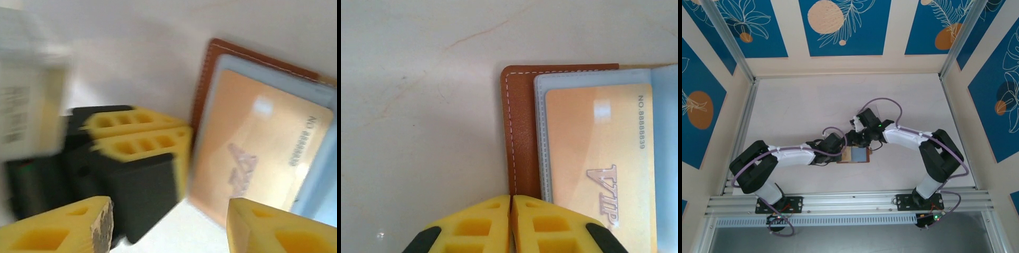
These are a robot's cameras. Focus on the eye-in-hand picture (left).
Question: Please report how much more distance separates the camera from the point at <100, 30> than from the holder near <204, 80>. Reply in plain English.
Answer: About 5.6 centimeters further away.

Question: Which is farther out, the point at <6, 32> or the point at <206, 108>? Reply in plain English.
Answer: I'd go with the point at <206, 108>.

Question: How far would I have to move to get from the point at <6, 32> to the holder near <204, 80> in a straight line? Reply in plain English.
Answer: Best guess: 10.5 centimeters.

